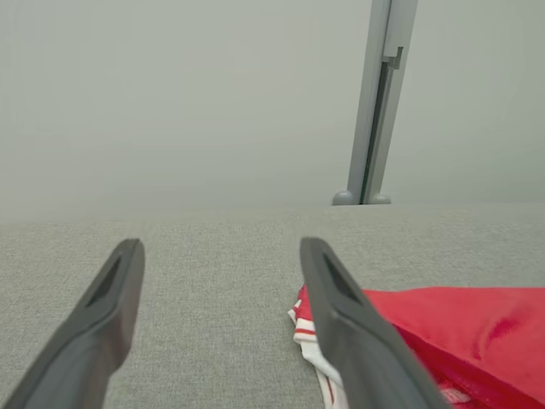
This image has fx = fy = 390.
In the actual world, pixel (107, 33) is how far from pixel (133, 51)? 4.7 cm.
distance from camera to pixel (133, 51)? 63.5 cm.
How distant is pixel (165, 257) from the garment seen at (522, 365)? 26.8 cm.
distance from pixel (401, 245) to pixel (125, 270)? 32.8 cm.
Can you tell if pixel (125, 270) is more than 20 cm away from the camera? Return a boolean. False
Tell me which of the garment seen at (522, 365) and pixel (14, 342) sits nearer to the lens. The garment seen at (522, 365).
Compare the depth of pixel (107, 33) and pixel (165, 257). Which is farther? Pixel (107, 33).
